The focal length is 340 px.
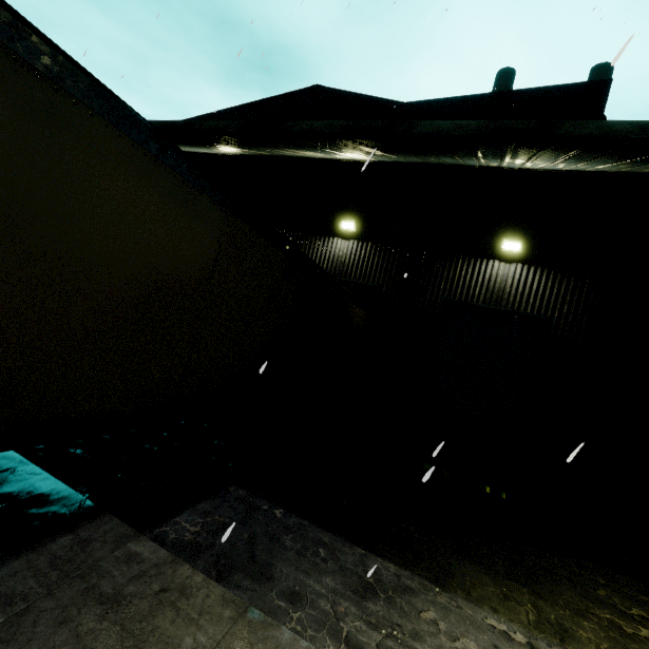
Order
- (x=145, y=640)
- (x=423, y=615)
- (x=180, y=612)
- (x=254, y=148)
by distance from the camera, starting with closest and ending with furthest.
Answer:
(x=145, y=640) → (x=180, y=612) → (x=423, y=615) → (x=254, y=148)

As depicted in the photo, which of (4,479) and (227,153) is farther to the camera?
(227,153)

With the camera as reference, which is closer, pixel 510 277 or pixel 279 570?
pixel 279 570

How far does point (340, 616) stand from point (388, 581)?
0.99 m

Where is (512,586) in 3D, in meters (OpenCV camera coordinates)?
(2.68, 3.73, 4.87)

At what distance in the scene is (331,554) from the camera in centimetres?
451

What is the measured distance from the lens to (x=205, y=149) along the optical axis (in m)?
10.7

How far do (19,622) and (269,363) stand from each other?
13.3 ft

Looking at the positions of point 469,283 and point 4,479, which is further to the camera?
point 469,283

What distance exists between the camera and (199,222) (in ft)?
12.3

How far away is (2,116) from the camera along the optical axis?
2.08 m

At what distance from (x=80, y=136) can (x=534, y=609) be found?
718cm

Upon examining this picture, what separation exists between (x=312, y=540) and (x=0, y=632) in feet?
10.9

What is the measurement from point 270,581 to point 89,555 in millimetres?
1886

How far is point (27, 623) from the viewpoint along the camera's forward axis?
2.27m

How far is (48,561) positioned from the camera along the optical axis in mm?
2740

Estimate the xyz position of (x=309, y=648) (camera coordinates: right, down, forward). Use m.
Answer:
(-0.11, 2.44, 2.56)

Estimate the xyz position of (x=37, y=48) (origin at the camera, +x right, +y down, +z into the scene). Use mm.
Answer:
(-1850, -1786, 2148)

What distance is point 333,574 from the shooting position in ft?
13.6

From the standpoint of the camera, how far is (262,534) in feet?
14.9

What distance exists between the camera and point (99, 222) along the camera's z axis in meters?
2.76

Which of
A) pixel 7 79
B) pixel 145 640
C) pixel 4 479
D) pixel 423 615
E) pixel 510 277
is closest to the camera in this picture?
pixel 7 79

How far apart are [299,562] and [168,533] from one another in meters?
1.64
